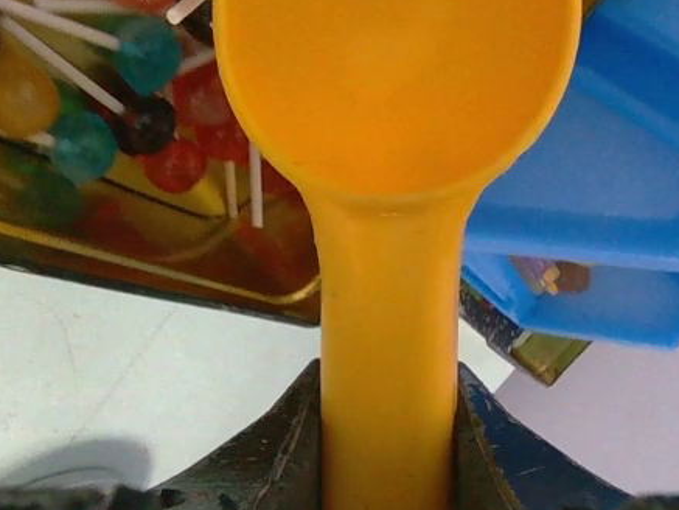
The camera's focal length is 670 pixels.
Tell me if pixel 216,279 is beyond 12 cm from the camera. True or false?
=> True.
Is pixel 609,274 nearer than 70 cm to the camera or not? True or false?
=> True.
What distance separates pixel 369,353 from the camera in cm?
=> 10.2
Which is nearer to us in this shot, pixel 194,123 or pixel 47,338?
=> pixel 194,123
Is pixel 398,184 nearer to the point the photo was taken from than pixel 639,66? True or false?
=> True.
